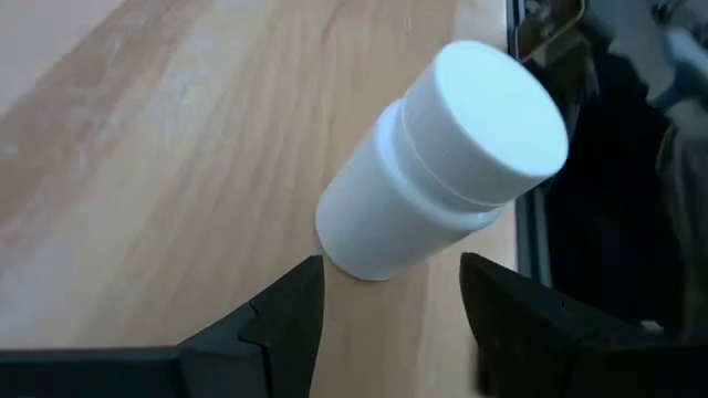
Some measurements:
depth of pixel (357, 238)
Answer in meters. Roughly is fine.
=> ~0.11 m
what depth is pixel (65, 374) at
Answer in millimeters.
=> ~35 mm
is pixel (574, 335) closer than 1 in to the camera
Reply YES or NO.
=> NO
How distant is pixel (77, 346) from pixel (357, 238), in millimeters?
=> ~78 mm
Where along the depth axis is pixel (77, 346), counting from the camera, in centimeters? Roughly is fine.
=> ~9 cm
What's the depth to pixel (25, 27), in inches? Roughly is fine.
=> ~5 in
